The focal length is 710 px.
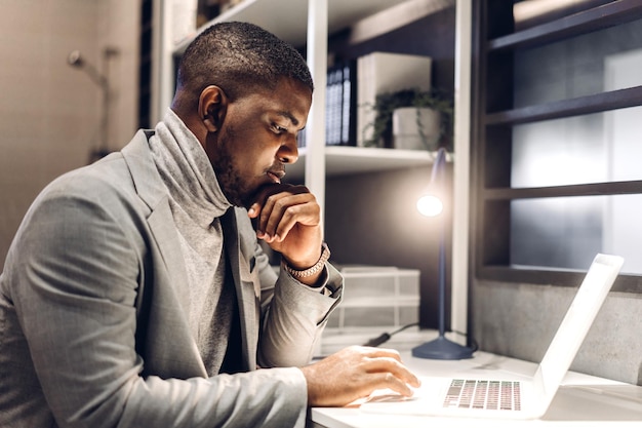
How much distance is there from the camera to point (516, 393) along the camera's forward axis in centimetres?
122

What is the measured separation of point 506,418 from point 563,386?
0.36 meters

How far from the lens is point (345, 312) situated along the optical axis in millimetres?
1817

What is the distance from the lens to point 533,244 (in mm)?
3070

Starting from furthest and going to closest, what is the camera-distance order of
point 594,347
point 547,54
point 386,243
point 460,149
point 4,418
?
point 547,54, point 386,243, point 460,149, point 594,347, point 4,418

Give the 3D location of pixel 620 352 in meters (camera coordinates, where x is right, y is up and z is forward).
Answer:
(0.61, -0.28, 1.43)

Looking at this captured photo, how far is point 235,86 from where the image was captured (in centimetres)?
121

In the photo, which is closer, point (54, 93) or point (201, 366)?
point (201, 366)

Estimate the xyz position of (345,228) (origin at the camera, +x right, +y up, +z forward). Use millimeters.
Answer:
(81, -48, 2391)

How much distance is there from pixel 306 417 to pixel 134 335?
0.29 meters

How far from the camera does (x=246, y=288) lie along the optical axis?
1.32m

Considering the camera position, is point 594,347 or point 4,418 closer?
point 4,418

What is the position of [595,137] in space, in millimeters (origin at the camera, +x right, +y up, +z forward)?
(1260, 353, 3254)

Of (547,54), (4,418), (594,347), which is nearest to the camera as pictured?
(4,418)

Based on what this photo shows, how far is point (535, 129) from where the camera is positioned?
10.1 feet

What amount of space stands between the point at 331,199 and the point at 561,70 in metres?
1.09

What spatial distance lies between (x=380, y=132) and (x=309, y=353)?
66 centimetres

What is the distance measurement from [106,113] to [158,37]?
64cm

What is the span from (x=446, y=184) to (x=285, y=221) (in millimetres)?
756

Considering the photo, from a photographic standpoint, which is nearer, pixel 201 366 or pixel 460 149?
pixel 201 366

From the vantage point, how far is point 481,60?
1.83 metres

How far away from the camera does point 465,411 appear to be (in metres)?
1.08

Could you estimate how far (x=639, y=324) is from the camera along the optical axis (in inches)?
55.1
